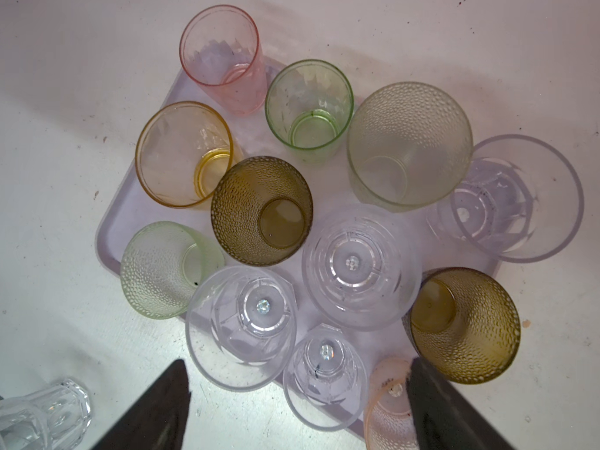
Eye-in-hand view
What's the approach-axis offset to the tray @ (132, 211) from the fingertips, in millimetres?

about 236 mm

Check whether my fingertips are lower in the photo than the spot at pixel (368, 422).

no

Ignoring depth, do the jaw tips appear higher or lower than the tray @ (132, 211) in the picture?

lower

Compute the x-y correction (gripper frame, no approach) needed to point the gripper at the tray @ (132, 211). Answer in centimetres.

left: 19.2 cm; down: 6.5 cm

